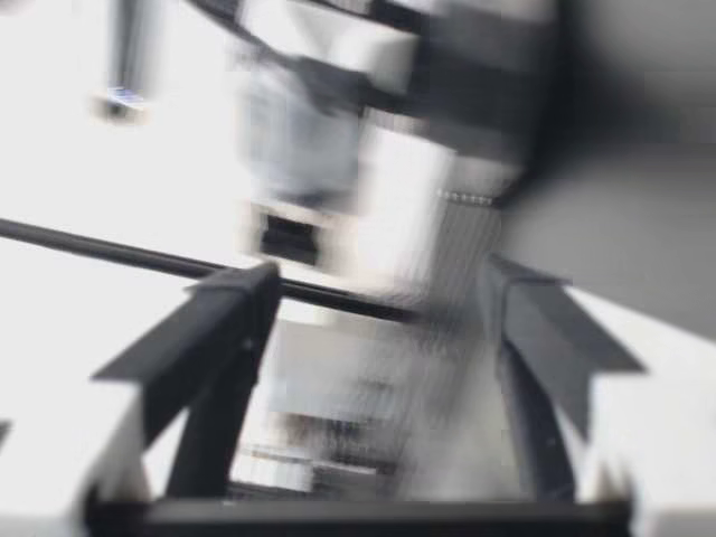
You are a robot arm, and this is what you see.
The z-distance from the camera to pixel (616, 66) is 46.9 centimeters.
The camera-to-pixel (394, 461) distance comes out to 75.8 centimeters.
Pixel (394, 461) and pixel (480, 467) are 21.7 centimeters apart.
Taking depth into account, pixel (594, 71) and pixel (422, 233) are 38.2 centimeters apart.
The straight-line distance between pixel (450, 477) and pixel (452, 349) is 12.1 centimeters.
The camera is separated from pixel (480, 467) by 55.4 centimeters.
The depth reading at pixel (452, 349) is 66.6 centimeters.
